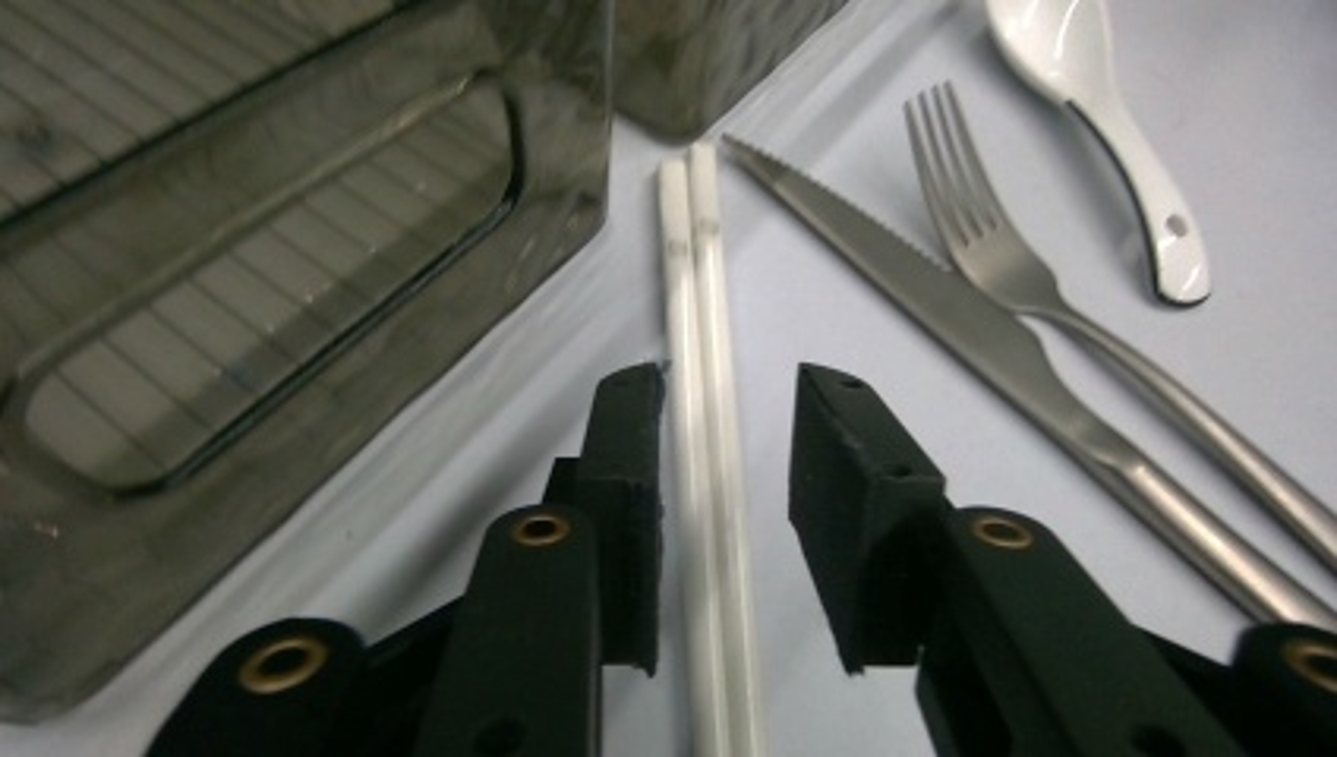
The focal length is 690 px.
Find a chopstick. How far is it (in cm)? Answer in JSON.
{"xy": [704, 392], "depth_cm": 15.5}
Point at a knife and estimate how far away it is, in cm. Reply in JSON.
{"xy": [975, 329], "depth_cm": 16.6}
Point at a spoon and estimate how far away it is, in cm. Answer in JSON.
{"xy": [1051, 33], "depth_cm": 21.8}
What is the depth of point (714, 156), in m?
0.188
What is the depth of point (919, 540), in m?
0.074
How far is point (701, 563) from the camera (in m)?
0.136
